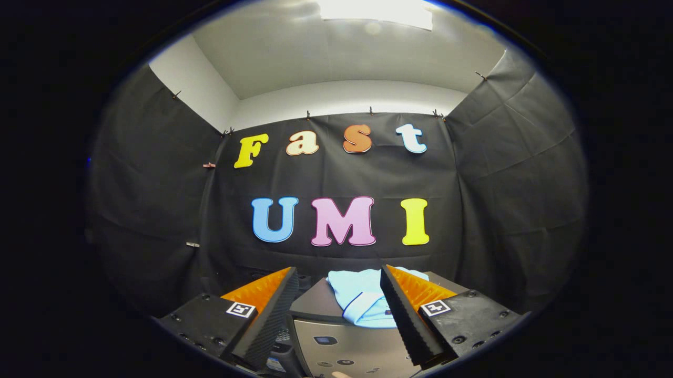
the light blue garment seen at (363,302) depth from viewpoint (mm)	287
camera depth of the surface at (428,102) (mm)	1808
far object the surface at (323,280) vs the surface at (320,190)	surface at (320,190)
depth reading for the surface at (404,318) (mm)	72
distance from camera to the surface at (465,136) (mm)	847
depth at the surface at (445,164) (mm)	980
the surface at (478,156) camera range (mm)	753
